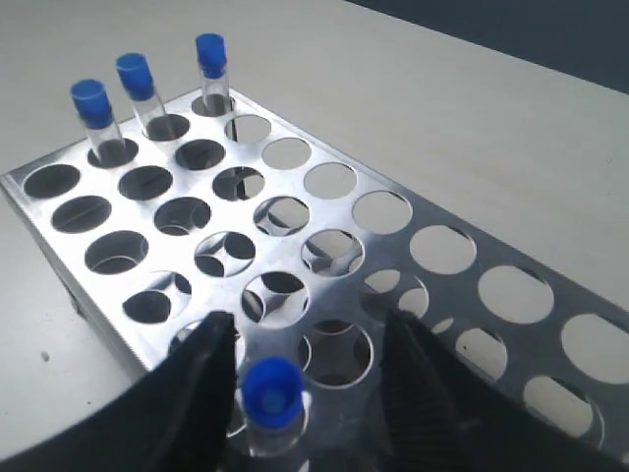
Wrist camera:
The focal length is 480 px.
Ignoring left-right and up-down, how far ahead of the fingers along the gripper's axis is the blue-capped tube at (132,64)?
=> about 9.3 cm
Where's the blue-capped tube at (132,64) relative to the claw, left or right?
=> left
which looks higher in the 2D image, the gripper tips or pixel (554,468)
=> the gripper tips
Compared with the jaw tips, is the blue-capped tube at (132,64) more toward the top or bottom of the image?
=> top
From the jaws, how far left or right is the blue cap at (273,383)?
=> 0.7 cm to the left
